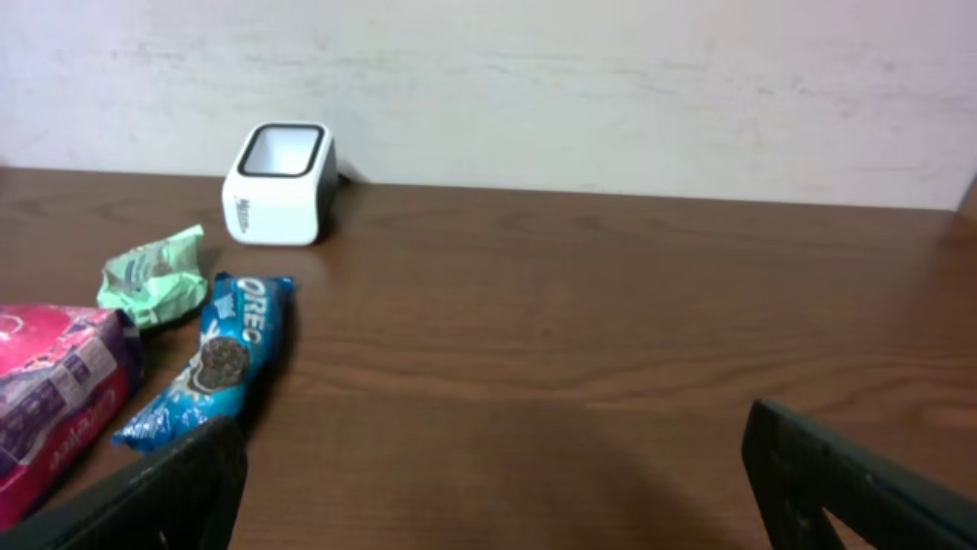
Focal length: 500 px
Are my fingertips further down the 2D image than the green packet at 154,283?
Yes.

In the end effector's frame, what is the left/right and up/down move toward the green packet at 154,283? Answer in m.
0.24 metres left, 0.08 metres down.

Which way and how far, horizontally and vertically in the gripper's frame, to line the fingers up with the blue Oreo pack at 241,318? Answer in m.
0.15 metres left, 0.08 metres down.

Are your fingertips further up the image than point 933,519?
Yes.

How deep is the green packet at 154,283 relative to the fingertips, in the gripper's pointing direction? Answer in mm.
246 millimetres.

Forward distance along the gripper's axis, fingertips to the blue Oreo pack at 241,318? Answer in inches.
8 inches.

